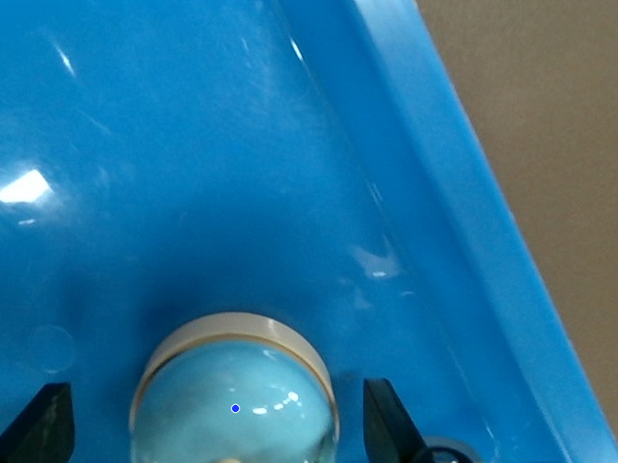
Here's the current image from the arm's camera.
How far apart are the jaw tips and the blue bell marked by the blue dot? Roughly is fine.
4 centimetres.
